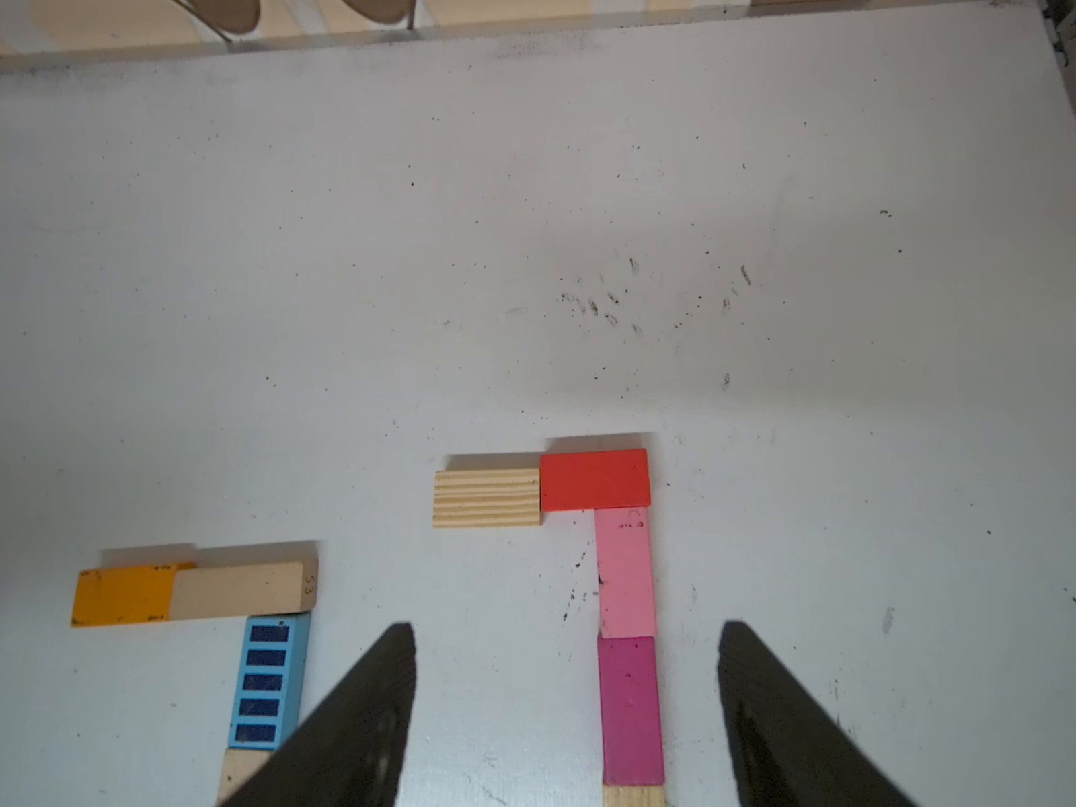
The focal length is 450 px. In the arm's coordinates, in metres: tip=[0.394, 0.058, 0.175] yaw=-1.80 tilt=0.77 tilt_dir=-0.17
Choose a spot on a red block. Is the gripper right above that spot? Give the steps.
Red block: pixel (596, 480)
Where the gripper would land: (576, 586)
Error right in the image ≈ 0.012 m
Error up in the image ≈ 0.054 m
Image right, in the arm's axes = (cos(yaw), sin(yaw)) = (cos(-1.80), sin(-1.80)) = (-0.227, -0.974)
Image up, in the arm's axes = (-sin(yaw), cos(yaw)) = (0.974, -0.227)
Move = error right × image right + error up × image up = 0.012 × (-0.227, -0.974) + 0.054 × (0.974, -0.227) = (0.050, -0.024) m
New position = tip + move = (0.394, 0.058) + (0.050, -0.024) = (0.444, 0.034) m
Length of the move = √(0.050² + (-0.024)²) = 0.055 m
Lined up (within 0.02 m)? 0.055 ≥ 0.02, so no
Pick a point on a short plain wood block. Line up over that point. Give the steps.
Short plain wood block: pixel (255, 590)
Where the gripper would land: (576, 586)
Error right in the image ≈ -0.182 m
Error up in the image ≈ -0.002 m
Image right, in the arm's axes = (cos(yaw), sin(yaw)) = (cos(-1.80), sin(-1.80)) = (-0.227, -0.974)
Image up, in the arm's axes = (-sin(yaw), cos(yaw)) = (0.974, -0.227)
Move = error right × image right + error up × image up = -0.182 × (-0.227, -0.974) + (-0.002) × (0.974, -0.227) = (0.039, 0.178) m
New position = tip + move = (0.394, 0.058) + (0.039, 0.178) = (0.433, 0.236) m
Length of the move = √(0.039² + 0.178²) = 0.182 m
Lined up before the move (within 0.02 m)? 0.182 ≥ 0.02, so no
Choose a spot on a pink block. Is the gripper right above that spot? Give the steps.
Pink block: pixel (627, 606)
Where the gripper would land: (576, 586)
Error right in the image ≈ 0.028 m
Error up in the image ≈ -0.008 m
Image right, in the arm's axes = (cos(yaw), sin(yaw)) = (cos(-1.80), sin(-1.80)) = (-0.227, -0.974)
Image up, in the arm's axes = (-sin(yaw), cos(yaw)) = (0.974, -0.227)
Move = error right × image right + error up × image up = 0.028 × (-0.227, -0.974) + (-0.008) × (0.974, -0.227) = (-0.014, -0.025) m
New position = tip + move = (0.394, 0.058) + (-0.014, -0.025) = (0.380, 0.033) m
Length of the move = √((-0.014)² + (-0.025)²) = 0.029 m
Lined up (within 0.02 m)? 0.029 ≥ 0.02, so no
